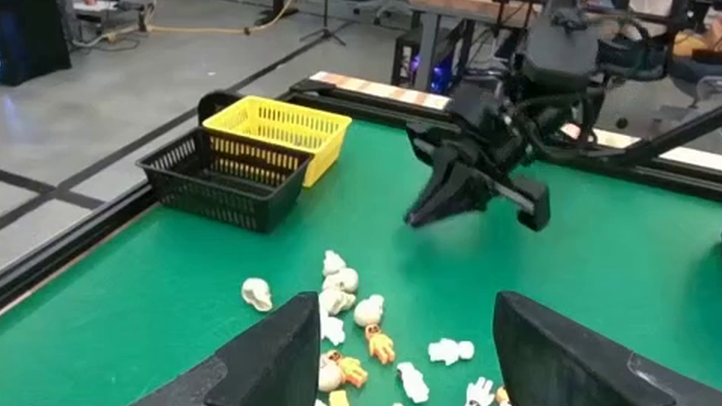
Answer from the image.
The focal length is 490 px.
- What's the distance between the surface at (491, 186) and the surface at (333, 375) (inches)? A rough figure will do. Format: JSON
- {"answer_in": 9}
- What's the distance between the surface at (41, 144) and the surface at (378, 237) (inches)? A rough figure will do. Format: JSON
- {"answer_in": 87}
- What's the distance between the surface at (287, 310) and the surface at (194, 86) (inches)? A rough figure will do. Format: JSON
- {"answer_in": 119}
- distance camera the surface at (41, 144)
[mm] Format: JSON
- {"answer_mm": 2162}
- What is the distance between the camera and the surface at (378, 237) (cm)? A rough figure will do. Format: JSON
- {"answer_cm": 51}
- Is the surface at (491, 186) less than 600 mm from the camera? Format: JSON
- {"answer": true}
